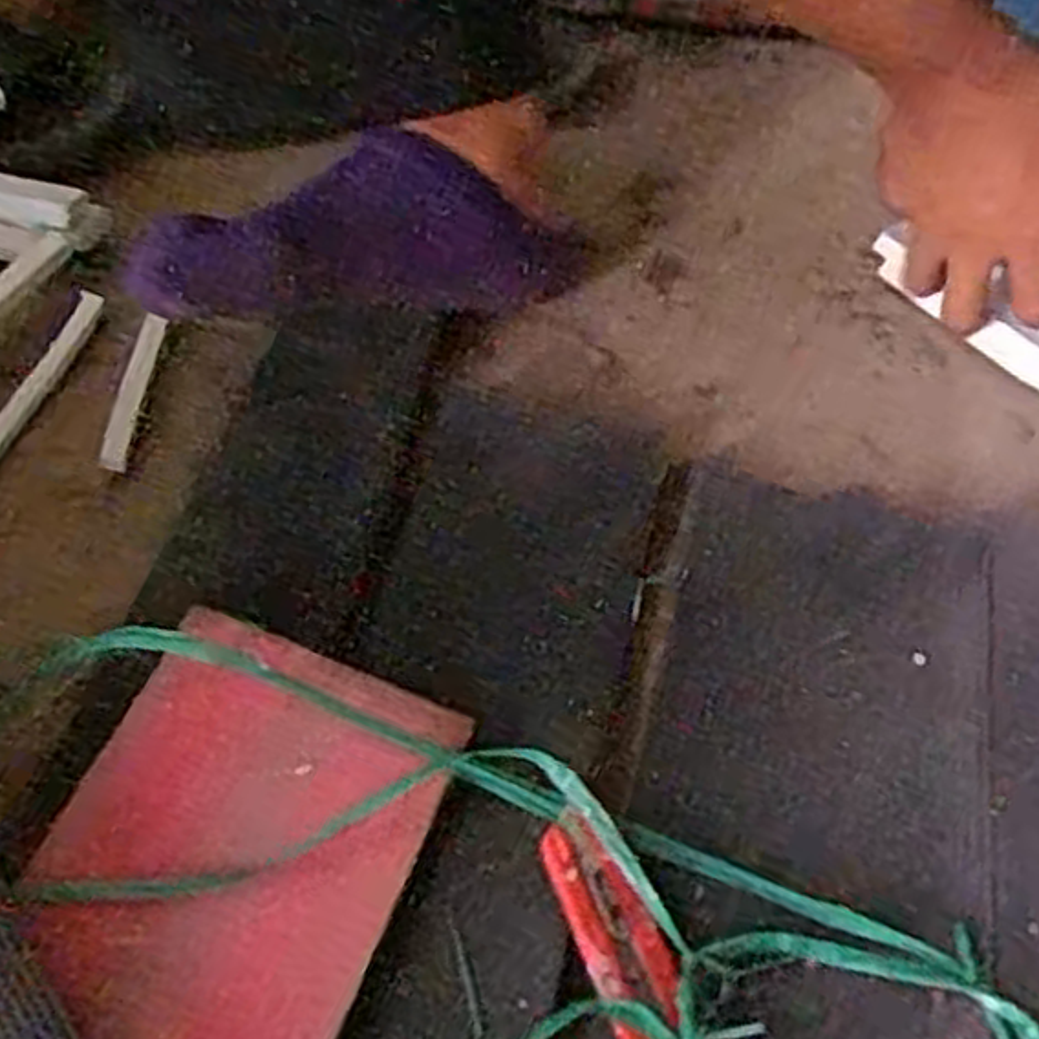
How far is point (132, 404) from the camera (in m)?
0.585
